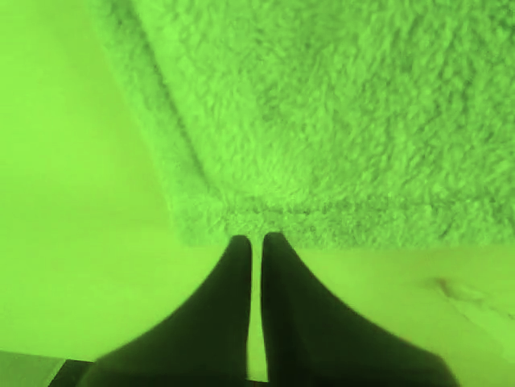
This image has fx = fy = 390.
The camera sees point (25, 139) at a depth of 160 millimetres.
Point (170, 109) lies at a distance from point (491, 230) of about 104 millimetres.
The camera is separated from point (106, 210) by 170 millimetres.
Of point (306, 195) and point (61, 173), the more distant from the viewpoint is point (61, 173).
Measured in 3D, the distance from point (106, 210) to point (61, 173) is 23 millimetres.
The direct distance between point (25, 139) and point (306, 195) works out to 115 millimetres.
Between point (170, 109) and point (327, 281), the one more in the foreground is point (170, 109).
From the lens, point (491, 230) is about 117 millimetres away.
